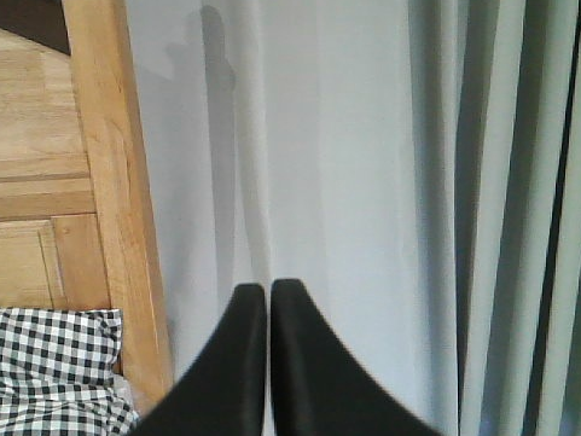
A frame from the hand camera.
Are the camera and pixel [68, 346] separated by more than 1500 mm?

No.

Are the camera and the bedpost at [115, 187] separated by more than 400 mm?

Yes.

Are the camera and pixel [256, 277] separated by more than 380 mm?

Yes.

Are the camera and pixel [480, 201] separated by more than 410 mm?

Yes.

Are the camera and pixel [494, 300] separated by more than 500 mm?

Yes.

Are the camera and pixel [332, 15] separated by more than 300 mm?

Yes.

